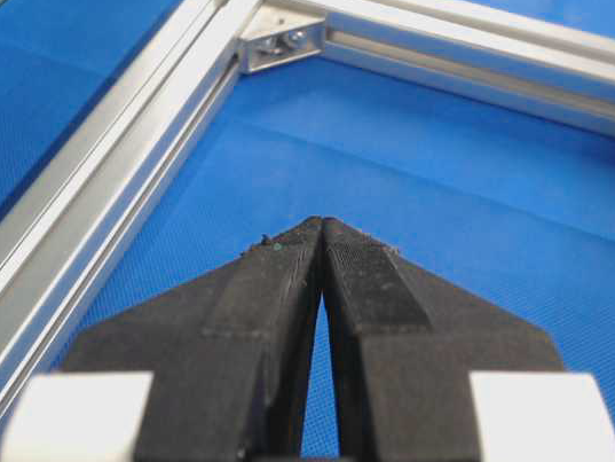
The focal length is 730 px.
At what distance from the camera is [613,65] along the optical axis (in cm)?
29.5

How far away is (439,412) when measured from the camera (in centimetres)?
6.4

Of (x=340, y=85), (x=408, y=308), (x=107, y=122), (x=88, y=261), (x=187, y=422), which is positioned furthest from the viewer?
(x=340, y=85)

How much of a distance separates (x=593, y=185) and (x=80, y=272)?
19.9cm

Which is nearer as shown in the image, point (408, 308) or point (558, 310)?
point (408, 308)

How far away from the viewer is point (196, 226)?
0.888 feet

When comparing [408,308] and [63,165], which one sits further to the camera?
[63,165]

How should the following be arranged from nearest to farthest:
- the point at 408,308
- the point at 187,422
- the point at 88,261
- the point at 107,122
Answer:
the point at 187,422 → the point at 408,308 → the point at 88,261 → the point at 107,122

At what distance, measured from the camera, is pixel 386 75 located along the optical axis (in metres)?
0.329

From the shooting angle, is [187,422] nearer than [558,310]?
Yes

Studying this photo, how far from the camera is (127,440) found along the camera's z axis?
0.062 meters

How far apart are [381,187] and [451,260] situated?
0.042 meters

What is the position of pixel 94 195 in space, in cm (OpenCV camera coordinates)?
(-7.6, -1.3, 26.0)

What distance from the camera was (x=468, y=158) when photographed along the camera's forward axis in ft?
0.976

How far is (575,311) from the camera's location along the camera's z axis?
0.254 m

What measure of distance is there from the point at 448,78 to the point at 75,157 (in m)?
0.159

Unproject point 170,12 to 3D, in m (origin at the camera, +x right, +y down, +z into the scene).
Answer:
(-0.068, -0.108, 0.357)

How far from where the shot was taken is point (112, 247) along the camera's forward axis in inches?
10.14

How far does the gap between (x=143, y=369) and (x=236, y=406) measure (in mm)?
11

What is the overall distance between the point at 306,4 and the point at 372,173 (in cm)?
9.1

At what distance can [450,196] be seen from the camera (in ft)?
0.932

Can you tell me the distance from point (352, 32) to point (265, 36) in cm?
4.1

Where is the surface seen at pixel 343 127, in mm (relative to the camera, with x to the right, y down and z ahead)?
(15, -43, 306)
